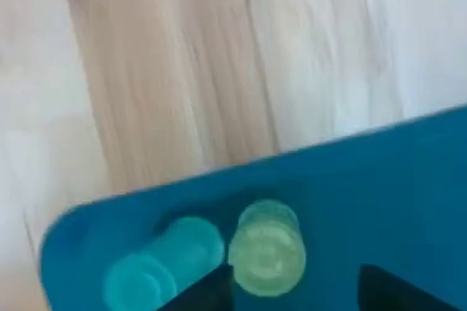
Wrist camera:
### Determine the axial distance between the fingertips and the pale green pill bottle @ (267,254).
Close to 0.6 centimeters.

